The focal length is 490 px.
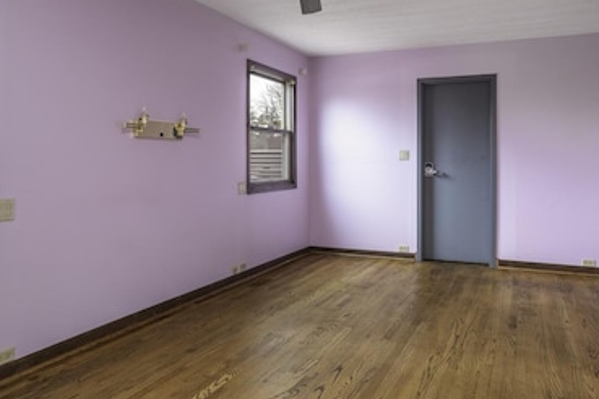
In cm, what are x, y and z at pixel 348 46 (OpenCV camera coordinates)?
(58, -180, 555)

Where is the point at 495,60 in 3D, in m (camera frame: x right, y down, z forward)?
(2.20, -1.56, 5.24)

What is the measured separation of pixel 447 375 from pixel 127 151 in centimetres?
256

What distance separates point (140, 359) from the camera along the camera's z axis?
3047 mm

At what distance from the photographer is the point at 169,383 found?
8.92ft

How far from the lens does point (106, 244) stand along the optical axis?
3.37 metres

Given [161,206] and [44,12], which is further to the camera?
[161,206]

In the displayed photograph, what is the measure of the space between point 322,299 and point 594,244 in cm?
300

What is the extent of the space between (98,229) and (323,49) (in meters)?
3.56

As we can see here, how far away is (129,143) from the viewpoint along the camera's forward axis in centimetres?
351

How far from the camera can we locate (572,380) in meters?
2.65

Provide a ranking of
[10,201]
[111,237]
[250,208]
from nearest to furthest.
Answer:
[10,201] → [111,237] → [250,208]

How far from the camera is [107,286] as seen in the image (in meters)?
3.41

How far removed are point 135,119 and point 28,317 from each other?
146 centimetres

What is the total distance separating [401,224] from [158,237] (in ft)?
10.2

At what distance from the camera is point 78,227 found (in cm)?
317

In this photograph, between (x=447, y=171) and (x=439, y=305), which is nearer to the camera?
(x=439, y=305)

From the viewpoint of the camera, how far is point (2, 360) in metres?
2.77

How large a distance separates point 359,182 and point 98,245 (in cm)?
347

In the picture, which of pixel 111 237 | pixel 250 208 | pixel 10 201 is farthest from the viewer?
pixel 250 208

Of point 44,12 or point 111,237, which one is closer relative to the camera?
point 44,12

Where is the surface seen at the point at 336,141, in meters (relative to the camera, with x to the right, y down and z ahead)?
(0.48, -0.74, 6.10)

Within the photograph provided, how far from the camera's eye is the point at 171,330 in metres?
3.54
